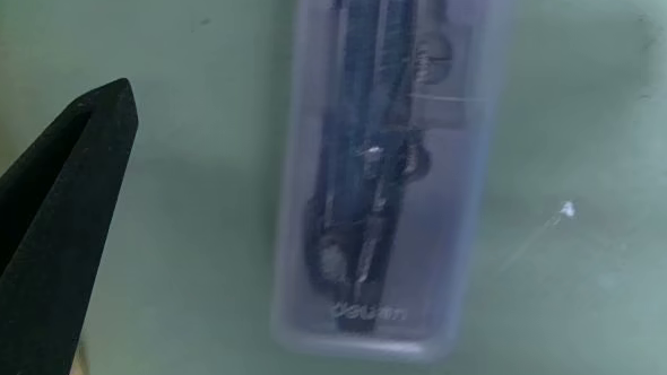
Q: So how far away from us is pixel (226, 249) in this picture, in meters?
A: 0.149 meters.
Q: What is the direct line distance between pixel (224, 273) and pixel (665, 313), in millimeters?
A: 92 millimeters.
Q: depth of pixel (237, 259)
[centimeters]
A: 15.0 centimeters.
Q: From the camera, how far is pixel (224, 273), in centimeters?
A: 15.1 centimeters.
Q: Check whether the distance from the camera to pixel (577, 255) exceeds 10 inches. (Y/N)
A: N.
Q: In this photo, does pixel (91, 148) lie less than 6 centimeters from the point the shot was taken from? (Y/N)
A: N.
